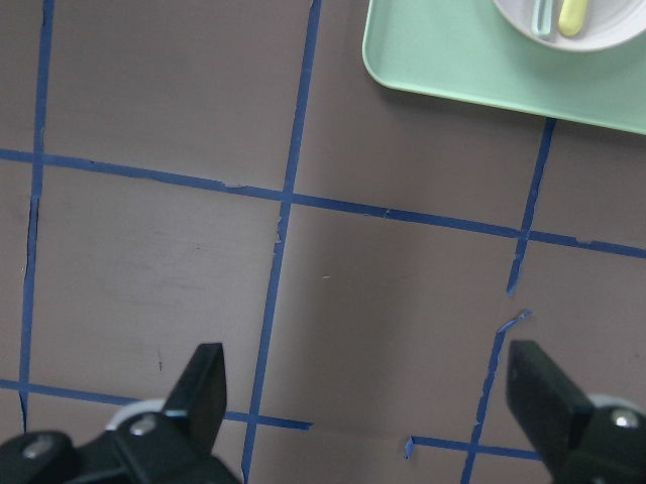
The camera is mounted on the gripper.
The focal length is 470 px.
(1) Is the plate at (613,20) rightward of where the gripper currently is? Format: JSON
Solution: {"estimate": true}
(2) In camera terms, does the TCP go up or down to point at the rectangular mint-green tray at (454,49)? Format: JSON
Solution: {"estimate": "up"}
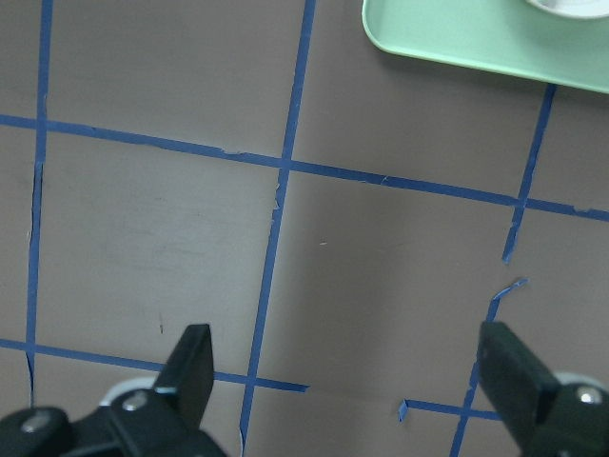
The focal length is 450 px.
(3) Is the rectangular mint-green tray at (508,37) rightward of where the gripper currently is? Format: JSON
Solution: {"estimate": true}
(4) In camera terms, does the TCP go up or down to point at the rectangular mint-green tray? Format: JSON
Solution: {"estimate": "up"}
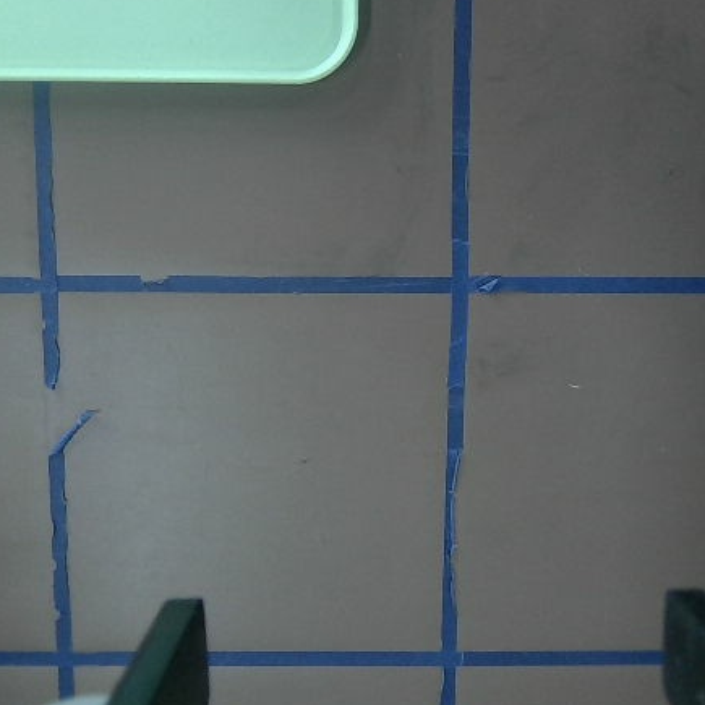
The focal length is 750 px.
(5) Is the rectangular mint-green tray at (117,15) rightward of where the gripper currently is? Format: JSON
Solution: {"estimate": false}
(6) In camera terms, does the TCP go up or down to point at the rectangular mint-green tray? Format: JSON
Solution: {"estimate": "up"}
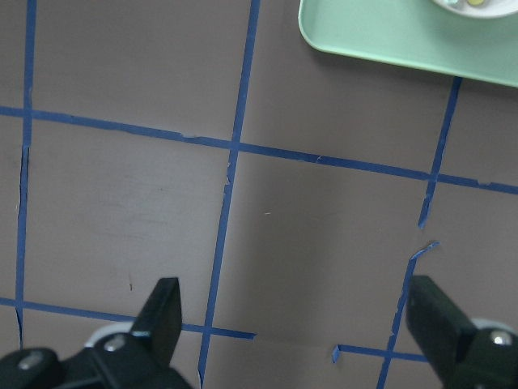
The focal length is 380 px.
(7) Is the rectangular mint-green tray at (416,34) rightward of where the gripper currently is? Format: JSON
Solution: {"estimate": true}
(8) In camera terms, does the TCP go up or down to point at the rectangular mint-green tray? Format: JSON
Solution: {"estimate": "up"}
